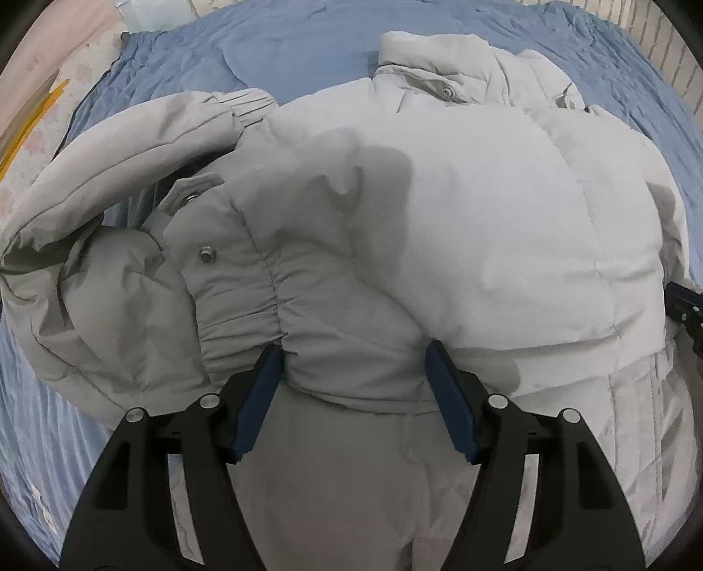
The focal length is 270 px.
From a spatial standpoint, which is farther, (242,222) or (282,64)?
(282,64)

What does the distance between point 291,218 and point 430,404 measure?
0.098 meters

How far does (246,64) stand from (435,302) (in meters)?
0.412

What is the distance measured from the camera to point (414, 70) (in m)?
0.152

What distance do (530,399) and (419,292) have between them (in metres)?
0.069

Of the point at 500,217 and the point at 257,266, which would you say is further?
the point at 257,266

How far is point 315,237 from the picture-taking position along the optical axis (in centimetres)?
11.1

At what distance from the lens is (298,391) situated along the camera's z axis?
0.119m

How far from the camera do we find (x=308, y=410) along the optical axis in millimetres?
116

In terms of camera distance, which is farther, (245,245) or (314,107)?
(314,107)

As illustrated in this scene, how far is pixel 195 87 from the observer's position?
0.275 meters

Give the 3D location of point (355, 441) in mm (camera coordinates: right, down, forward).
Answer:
(2, 69, 108)

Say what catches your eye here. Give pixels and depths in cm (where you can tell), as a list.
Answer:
- sleeve (129, 144)
- pale grey puffer jacket (463, 228): 9.4 cm
- wrinkled blue sheet (280, 47)
- collar (439, 65): 14.7 cm

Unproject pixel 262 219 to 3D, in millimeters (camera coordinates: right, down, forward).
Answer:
(-38, -28, 111)

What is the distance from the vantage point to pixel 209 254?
0.373ft

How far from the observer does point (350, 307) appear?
11.0 cm

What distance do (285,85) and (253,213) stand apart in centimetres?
23.5

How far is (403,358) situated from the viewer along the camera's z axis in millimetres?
105
